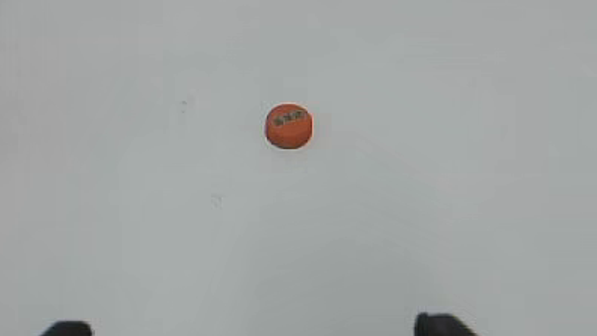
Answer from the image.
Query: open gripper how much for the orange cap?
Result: Looks like 29 millimeters.
